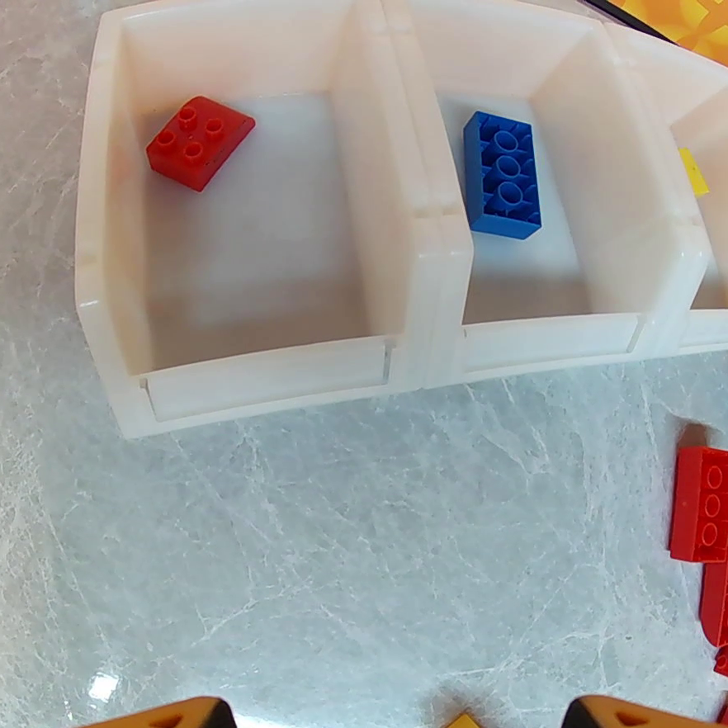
the containers at (428,248) lateral offset from jaws - 2.5 centimetres to the right.
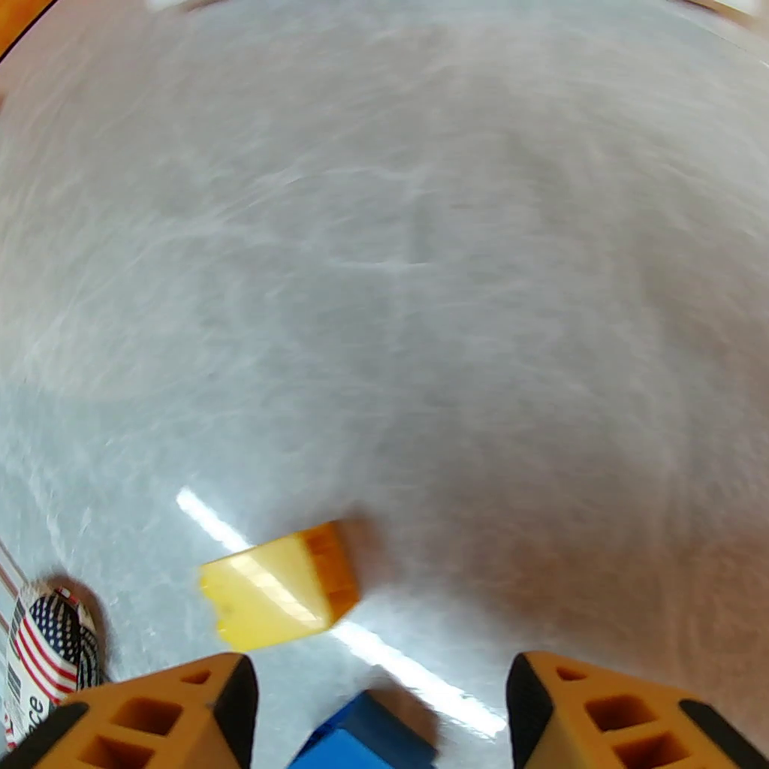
the loose blue brick at (366,731) lateral offset from jaws - 0.3 centimetres to the left.
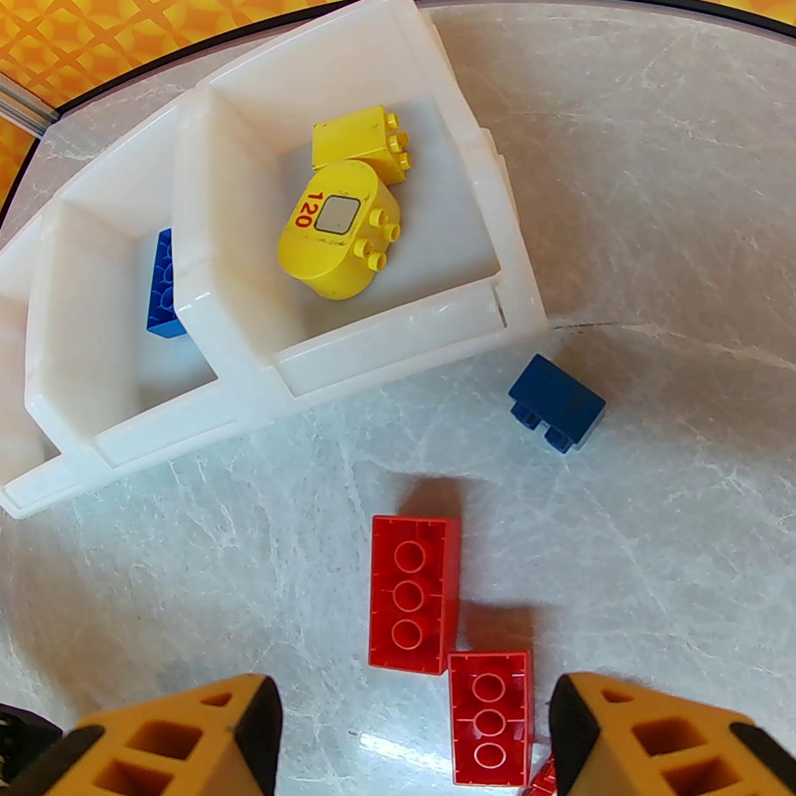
the blue brick at (556,409) lateral offset from jaws - 5.3 centimetres to the right.
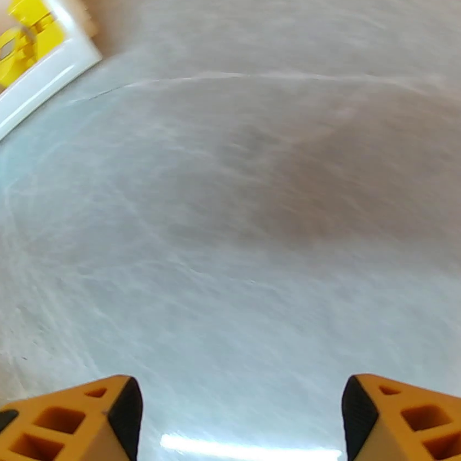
the tray at (15,102) lateral offset from jaws - 16.8 centimetres to the left.
